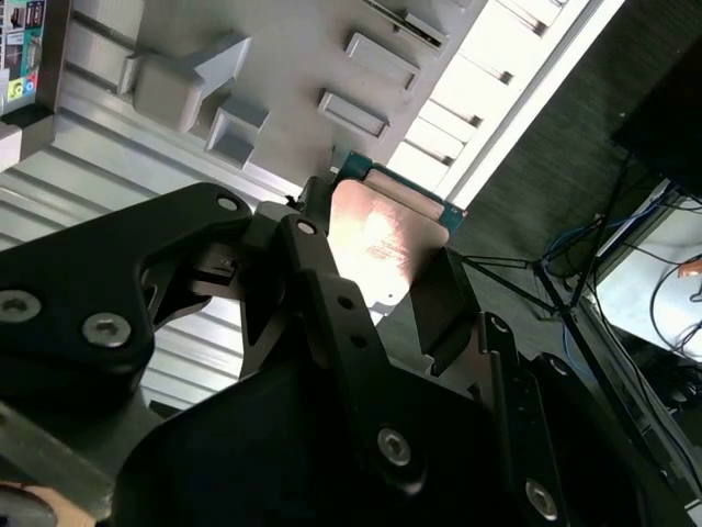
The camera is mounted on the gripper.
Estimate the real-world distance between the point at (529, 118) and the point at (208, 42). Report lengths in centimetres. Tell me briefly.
Straight line: 26.1 centimeters.

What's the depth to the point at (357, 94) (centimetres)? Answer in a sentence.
It's roughly 34.4 centimeters from the lens.

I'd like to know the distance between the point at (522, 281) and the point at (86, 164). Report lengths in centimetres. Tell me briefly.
Roughly 129.3 centimeters.

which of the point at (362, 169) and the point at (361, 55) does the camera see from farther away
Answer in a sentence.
The point at (361, 55) is further away.

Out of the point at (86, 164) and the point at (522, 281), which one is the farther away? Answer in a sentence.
The point at (522, 281), it's more distant.

